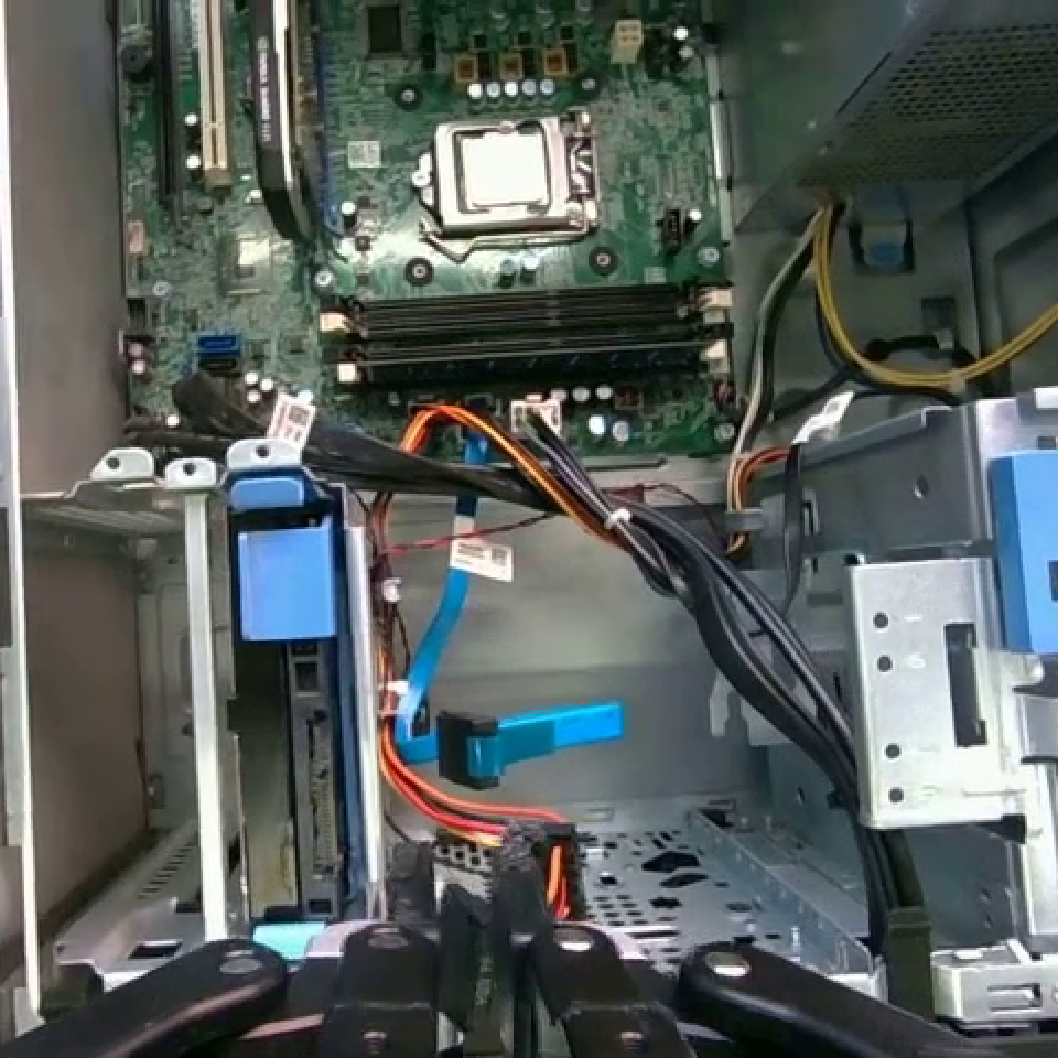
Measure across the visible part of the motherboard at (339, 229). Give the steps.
Real span ≈ 24.2 cm
Opposite edges: (126, 229), (721, 229)
Span in pixels = 721 - 126 = 595 px
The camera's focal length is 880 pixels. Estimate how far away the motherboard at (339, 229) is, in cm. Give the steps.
Depth = focal length × real span / span in pixels = 880 × 24.2 / 595 = 35.8 cm
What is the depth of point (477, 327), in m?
0.34
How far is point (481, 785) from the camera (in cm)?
17.0
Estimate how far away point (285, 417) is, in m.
0.28
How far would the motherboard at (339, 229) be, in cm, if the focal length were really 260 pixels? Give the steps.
Depth = focal length × real span / span in pixels = 260 × 24.2 / 595 = 10.6 cm
